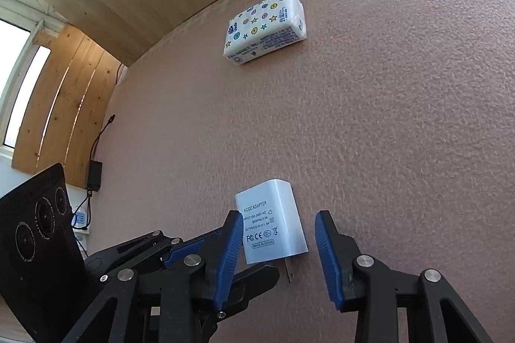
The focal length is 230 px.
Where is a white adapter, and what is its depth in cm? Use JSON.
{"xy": [273, 234], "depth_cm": 12.5}
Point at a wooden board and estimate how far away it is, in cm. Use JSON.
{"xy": [91, 116], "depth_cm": 50.0}
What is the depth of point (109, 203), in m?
0.35
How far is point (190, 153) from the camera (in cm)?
22.5
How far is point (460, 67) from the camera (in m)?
0.10
